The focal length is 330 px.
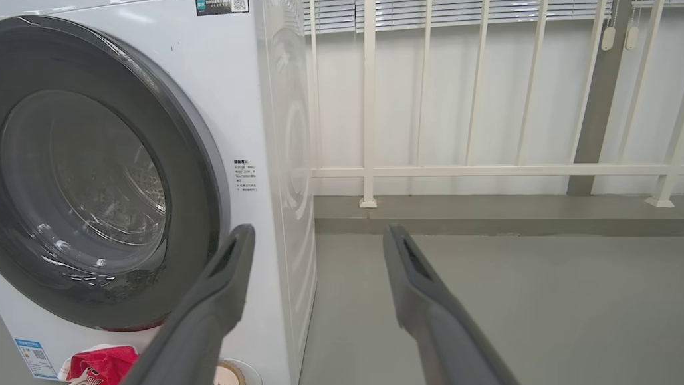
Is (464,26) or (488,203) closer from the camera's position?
(464,26)

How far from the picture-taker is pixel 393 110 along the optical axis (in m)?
1.27

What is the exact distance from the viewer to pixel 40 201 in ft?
1.65

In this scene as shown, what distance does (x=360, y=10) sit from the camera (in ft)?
3.73

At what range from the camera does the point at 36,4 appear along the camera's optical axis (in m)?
0.38

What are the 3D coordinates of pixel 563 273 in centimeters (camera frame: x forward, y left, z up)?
(101.8, -63.8, -23.5)

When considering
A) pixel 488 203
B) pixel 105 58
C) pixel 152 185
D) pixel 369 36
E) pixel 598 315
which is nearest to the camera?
pixel 105 58

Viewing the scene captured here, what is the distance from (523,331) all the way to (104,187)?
927 mm

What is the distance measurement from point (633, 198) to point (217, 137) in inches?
62.72

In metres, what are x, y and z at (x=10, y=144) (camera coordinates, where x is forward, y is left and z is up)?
(0.443, 0.525, 0.075)

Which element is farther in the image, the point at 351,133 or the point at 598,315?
the point at 351,133

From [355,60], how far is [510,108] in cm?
61.5

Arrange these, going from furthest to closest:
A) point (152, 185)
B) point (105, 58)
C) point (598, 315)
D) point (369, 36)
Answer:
point (369, 36)
point (598, 315)
point (152, 185)
point (105, 58)

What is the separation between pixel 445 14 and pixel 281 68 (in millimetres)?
907

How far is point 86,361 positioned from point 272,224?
1.318ft

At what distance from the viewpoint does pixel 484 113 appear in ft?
4.24

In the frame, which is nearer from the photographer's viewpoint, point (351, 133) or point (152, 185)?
point (152, 185)

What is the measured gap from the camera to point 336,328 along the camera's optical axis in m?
0.81

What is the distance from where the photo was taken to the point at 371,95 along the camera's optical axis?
1.16 meters

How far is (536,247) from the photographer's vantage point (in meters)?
1.17

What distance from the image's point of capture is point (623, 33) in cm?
115.7

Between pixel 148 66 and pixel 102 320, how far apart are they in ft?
1.38

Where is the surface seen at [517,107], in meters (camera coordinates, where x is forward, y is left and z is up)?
(1.285, -0.653, 0.322)
